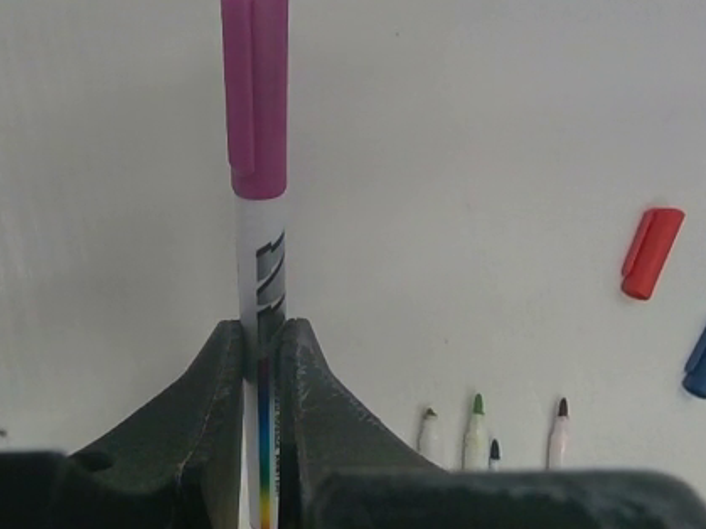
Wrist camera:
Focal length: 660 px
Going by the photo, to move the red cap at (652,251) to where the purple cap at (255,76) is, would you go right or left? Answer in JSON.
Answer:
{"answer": "left"}
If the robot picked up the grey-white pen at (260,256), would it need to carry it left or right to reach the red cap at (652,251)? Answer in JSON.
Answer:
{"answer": "right"}
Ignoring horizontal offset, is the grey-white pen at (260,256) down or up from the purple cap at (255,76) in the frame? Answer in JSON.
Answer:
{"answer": "down"}
